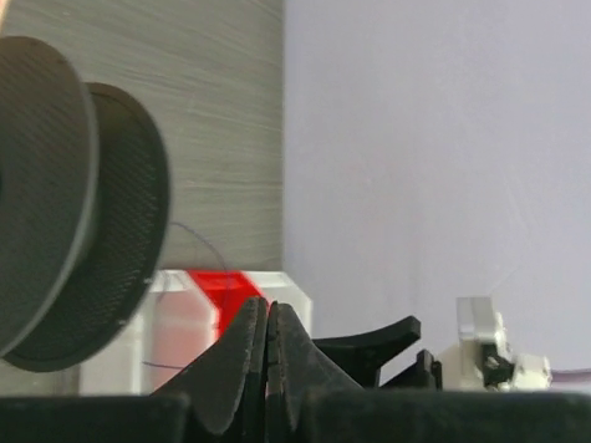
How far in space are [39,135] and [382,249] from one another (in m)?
0.621

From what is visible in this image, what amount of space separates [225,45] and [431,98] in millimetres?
305

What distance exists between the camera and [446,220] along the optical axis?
0.795 meters

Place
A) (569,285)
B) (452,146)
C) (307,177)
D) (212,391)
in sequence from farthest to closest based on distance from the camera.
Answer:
(307,177) → (452,146) → (569,285) → (212,391)

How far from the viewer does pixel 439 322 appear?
0.802 meters

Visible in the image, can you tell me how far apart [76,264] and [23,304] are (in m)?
0.076

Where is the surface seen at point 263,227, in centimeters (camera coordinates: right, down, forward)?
(-4.9, 0.9, 80.9)

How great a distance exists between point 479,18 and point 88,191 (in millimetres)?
676

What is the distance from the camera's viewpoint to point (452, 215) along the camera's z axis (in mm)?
790

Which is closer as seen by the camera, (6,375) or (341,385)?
(341,385)

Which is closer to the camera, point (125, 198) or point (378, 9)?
point (125, 198)

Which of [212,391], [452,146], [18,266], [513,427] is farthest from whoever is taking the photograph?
[452,146]

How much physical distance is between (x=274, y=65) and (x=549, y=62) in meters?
0.383

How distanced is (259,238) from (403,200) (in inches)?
8.83

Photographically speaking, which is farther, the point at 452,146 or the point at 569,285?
the point at 452,146

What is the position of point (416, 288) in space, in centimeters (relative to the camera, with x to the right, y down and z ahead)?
(18.1, 10.1, 81.5)

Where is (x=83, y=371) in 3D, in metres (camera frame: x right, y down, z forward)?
(-0.201, 0.142, 0.494)

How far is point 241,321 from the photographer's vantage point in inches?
4.76

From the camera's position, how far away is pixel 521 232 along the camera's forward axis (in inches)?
29.58

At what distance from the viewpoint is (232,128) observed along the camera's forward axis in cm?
73.1

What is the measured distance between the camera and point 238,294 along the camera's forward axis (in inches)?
26.40

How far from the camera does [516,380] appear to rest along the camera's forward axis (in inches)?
12.47

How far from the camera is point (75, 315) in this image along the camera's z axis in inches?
12.86
